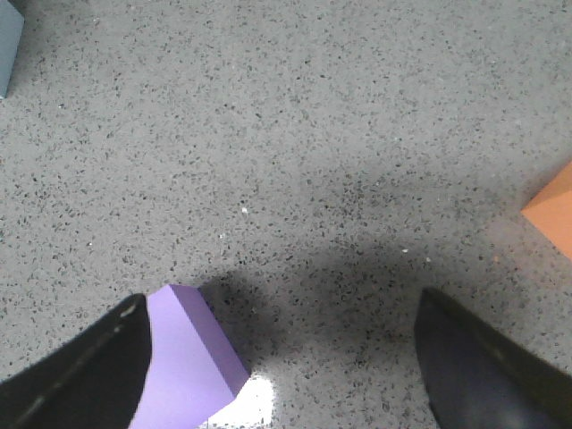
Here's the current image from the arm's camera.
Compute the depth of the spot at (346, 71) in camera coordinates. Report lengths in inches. about 11.4 inches
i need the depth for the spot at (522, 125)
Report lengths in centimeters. about 27.9 centimeters
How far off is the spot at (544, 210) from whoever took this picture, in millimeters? about 246 millimeters
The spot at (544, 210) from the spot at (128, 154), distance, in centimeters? about 24.7 centimeters
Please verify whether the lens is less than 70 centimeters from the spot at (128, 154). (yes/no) yes
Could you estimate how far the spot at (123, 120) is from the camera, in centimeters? about 28.5 centimeters
